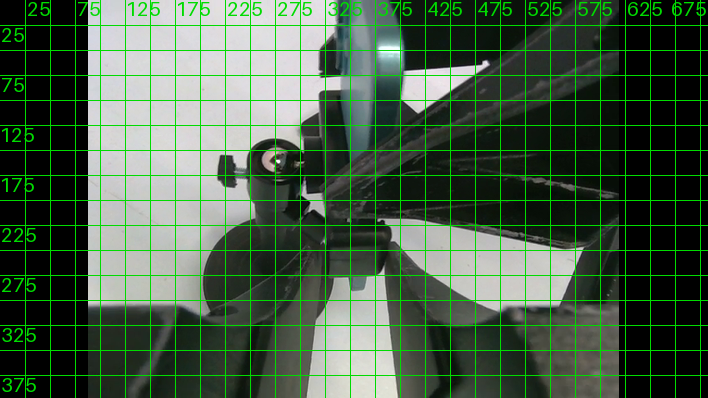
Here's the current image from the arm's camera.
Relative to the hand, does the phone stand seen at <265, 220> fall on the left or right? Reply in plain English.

Relative to the gripper, the phone stand seen at <265, 220> is on the left.

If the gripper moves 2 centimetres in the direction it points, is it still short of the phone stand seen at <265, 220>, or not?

Yes

